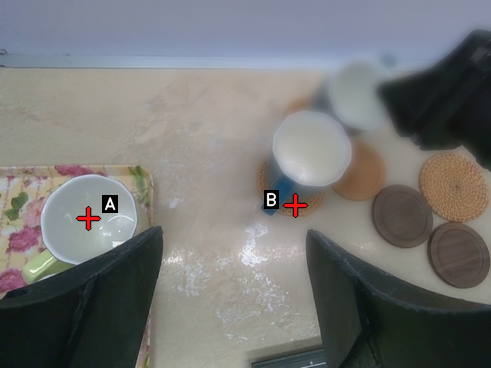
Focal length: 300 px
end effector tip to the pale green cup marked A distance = 22.5 centimetres
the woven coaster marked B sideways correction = 7.1 centimetres right
